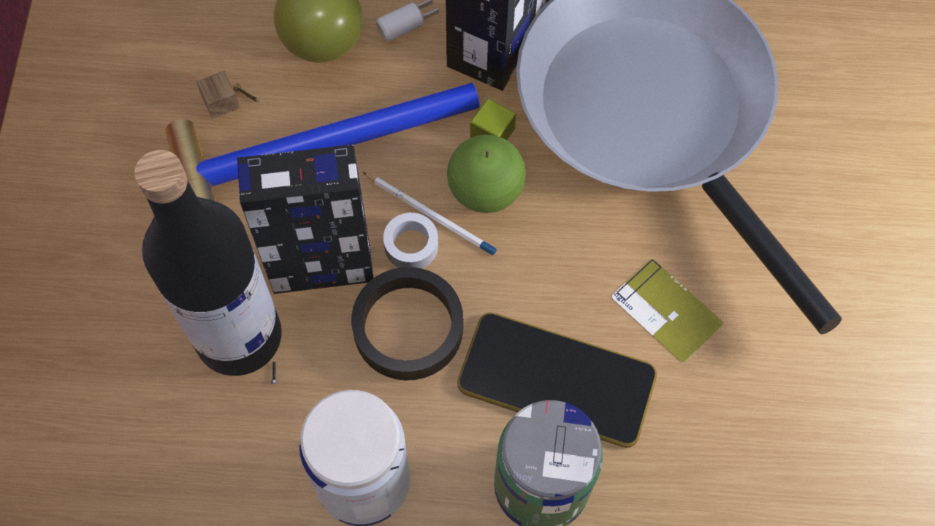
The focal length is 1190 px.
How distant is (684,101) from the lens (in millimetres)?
1128

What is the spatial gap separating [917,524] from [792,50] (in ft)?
1.514

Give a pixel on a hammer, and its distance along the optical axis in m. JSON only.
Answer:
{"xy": [315, 136], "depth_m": 1.085}

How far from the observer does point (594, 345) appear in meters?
1.024

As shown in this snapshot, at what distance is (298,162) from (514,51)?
297mm

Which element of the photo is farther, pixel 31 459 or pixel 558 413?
pixel 31 459

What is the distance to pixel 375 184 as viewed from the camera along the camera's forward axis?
1094mm

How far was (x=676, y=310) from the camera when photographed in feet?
3.430

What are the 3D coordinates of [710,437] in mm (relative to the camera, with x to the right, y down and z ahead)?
(204, 147, 1000)

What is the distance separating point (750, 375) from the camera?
1.023 meters

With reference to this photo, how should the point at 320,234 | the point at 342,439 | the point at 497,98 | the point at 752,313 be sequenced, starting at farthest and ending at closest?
the point at 497,98, the point at 752,313, the point at 320,234, the point at 342,439

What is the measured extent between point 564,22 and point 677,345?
1.095 feet

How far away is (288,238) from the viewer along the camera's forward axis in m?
0.951

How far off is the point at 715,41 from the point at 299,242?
463mm

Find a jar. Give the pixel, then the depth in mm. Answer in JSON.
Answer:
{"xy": [547, 464], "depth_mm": 867}

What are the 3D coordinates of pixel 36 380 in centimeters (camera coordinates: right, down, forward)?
(-36.8, 10.0, 101.6)

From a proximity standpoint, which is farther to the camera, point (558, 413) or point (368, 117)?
point (368, 117)

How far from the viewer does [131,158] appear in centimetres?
110.3

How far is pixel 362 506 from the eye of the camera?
89.7cm
